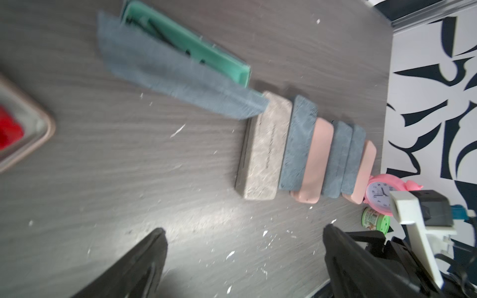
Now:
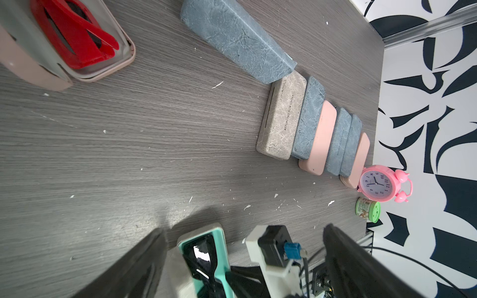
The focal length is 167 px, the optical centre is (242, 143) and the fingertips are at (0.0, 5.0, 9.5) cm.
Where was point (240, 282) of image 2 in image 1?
out of view
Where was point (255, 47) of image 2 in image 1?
[209, 93]
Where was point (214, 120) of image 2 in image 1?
[177, 173]
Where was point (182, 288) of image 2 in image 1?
out of view
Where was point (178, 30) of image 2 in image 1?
[114, 80]
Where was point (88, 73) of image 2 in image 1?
out of view
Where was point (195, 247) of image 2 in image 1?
out of view
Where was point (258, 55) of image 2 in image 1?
[217, 99]
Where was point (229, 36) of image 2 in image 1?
[173, 84]
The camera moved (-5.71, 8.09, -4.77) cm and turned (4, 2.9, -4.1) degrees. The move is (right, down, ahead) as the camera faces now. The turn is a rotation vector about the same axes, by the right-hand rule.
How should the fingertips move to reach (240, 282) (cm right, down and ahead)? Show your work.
Same point in image 1: out of view, so can't triangulate
Depth by eye ≈ 23.1 cm
Right of the camera ≈ -0.4 cm
Down from the camera ≈ 18.1 cm
Offset = (right, down, depth) - fingertips = (-0.4, 18.1, 23.1) - (0.0, 5.0, 9.5) = (-0.4, 13.1, 13.6) cm
Would the fingertips close on that exact spot? no
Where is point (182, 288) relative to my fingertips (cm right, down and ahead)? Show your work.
Same point in image 1: out of view, so can't triangulate
Depth by eye ≈ 20.9 cm
Right of the camera ≈ -7.5 cm
Down from the camera ≈ 17.1 cm
Offset = (right, down, depth) - fingertips = (-7.5, 17.1, 20.9) - (0.0, 5.0, 9.5) = (-7.5, 12.1, 11.4) cm
Would the fingertips close on that exact spot? no
